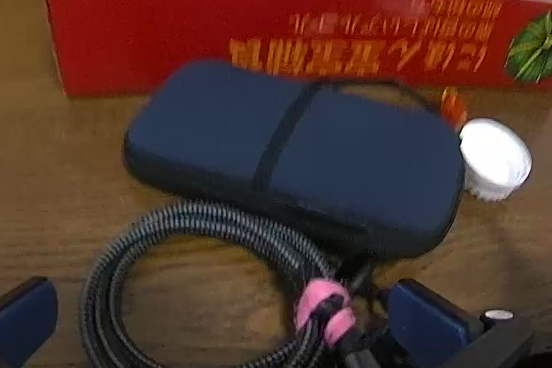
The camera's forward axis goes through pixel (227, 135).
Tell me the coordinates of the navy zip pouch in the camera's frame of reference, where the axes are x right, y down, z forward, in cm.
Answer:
(5.4, 0.6, 19.0)
